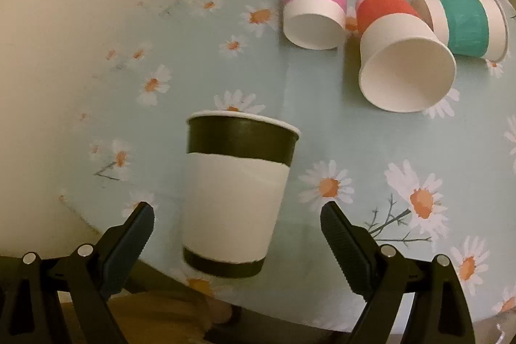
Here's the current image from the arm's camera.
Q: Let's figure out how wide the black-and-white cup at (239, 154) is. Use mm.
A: 56 millimetres
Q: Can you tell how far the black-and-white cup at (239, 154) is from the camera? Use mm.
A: 112 millimetres
